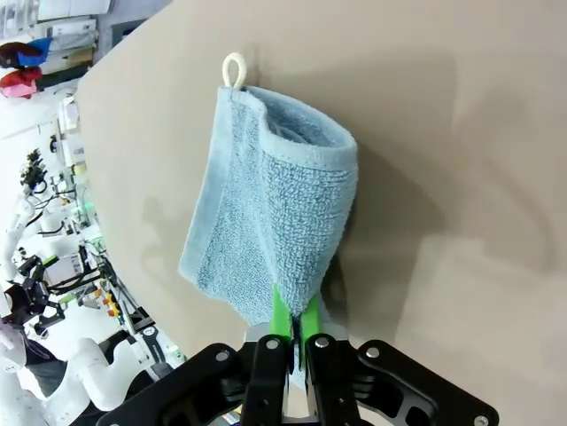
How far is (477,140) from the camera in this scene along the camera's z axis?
130 mm

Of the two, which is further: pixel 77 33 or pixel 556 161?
pixel 77 33

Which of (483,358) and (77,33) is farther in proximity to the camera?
(77,33)

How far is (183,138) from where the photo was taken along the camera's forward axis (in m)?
0.33

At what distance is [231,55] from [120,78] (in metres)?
0.32

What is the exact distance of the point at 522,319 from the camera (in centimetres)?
13.3

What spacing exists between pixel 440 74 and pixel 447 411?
141 mm

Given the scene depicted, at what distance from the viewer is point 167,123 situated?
345 millimetres

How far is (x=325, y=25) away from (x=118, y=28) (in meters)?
2.30

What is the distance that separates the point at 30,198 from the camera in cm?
151.5

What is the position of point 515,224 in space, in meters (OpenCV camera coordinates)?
(0.112, 0.003, 0.127)

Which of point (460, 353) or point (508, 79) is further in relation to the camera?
point (460, 353)

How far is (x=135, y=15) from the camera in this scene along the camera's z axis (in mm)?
2288

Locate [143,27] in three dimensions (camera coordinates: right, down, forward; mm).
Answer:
(-181, -247, 335)

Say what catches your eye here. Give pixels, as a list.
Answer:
- towel (274, 222)

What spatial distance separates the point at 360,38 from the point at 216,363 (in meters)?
0.17

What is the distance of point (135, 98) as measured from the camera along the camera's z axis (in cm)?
40.4

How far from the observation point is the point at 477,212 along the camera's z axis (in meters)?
0.14
